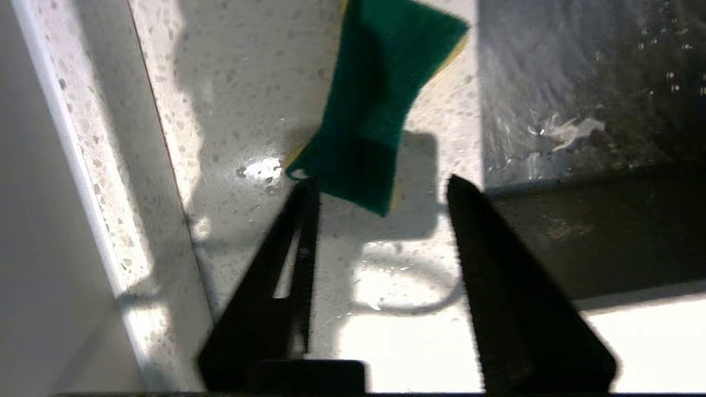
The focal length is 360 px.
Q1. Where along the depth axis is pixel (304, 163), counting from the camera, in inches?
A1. 6.5 in

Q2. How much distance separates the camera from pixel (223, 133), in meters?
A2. 0.174 m

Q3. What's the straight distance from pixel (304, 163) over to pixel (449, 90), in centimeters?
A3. 7.9 cm

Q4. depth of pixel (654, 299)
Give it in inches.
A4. 8.5 in

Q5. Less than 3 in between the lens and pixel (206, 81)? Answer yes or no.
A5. No

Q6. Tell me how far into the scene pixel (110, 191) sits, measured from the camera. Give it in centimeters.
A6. 13.5 cm

